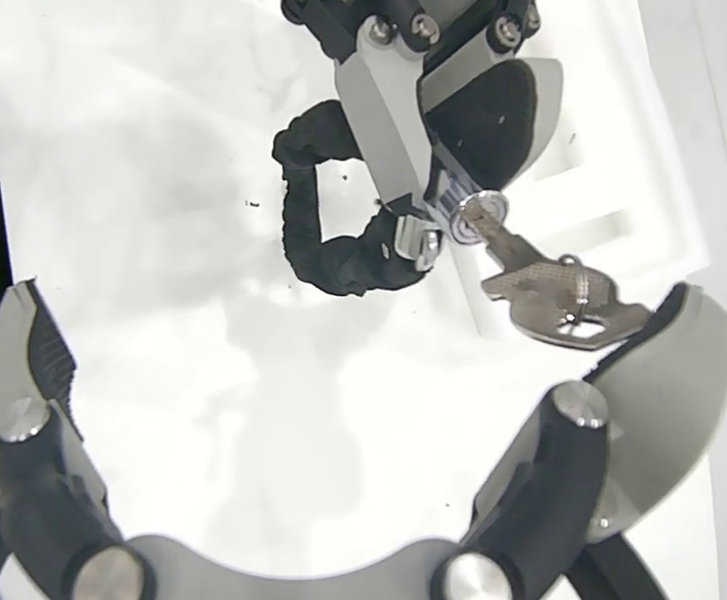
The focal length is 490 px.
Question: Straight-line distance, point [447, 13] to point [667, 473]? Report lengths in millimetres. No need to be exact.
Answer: 152 millimetres

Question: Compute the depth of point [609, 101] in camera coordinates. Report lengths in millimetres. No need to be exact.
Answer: 431 millimetres

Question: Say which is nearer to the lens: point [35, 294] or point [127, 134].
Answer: Point [35, 294]

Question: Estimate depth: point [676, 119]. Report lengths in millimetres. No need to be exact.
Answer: 1166 millimetres

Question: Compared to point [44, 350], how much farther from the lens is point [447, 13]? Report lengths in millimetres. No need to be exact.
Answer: 71 millimetres

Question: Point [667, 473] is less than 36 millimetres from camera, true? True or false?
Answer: False

